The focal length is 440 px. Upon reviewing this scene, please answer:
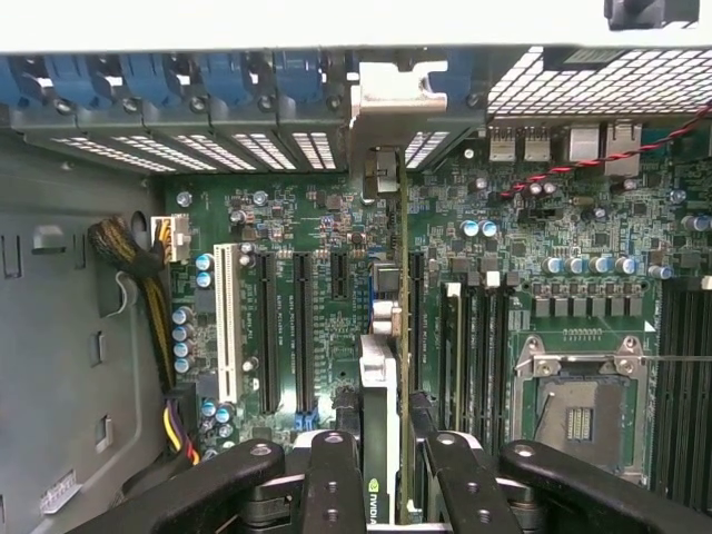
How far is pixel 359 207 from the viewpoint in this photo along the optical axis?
239 millimetres

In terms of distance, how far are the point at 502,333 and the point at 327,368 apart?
3.92 inches

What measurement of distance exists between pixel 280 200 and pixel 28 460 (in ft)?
0.508

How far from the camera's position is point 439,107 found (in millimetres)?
119

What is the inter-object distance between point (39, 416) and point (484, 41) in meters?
0.181

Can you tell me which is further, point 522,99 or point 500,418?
point 500,418

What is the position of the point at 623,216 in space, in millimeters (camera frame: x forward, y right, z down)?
(239, 148, -31)

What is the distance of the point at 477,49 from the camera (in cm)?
9.2

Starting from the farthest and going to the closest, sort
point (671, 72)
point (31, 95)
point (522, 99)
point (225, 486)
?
point (522, 99) → point (671, 72) → point (31, 95) → point (225, 486)

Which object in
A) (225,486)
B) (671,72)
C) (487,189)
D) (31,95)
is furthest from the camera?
(487,189)

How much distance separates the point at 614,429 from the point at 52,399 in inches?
10.97

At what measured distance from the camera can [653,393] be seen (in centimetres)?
24.8

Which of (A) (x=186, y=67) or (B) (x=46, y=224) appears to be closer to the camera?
(A) (x=186, y=67)

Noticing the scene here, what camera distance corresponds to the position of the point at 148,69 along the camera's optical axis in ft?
0.376

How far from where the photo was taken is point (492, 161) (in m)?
0.223

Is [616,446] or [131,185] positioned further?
[616,446]

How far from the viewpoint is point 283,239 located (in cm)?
24.1

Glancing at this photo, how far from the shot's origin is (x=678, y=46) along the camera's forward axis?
0.090 m

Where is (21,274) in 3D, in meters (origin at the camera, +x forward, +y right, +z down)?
(0.145, -0.112, 0.001)

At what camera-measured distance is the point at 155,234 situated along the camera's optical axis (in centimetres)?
21.1

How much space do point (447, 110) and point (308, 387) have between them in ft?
0.561

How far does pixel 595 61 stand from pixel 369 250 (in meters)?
0.150

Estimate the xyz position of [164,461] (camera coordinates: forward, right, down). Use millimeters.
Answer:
(199, -88, 87)
